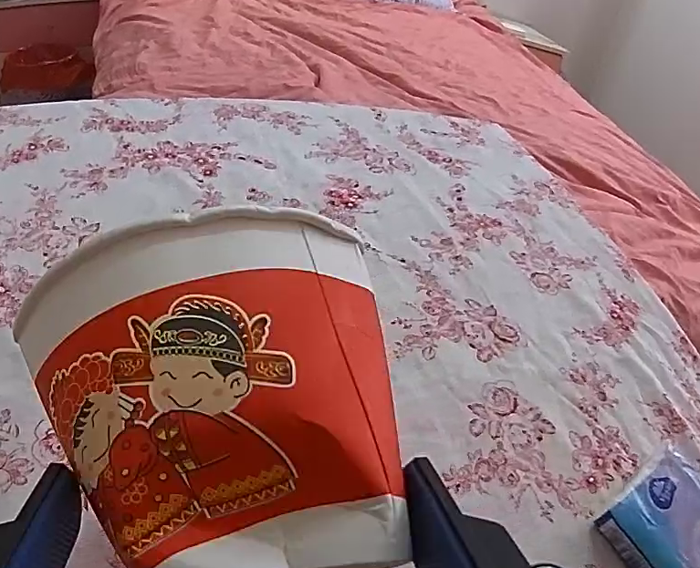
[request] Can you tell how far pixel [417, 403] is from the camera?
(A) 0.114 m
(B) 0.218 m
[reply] (B)
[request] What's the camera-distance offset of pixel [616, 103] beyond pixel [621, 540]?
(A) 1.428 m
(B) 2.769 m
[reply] (B)
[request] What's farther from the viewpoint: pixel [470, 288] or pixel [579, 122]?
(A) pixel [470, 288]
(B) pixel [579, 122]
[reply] (B)
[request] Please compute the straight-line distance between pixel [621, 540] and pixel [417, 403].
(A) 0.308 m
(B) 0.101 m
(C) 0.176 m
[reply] (B)
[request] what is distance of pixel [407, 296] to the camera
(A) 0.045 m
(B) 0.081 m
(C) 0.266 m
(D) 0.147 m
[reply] (C)
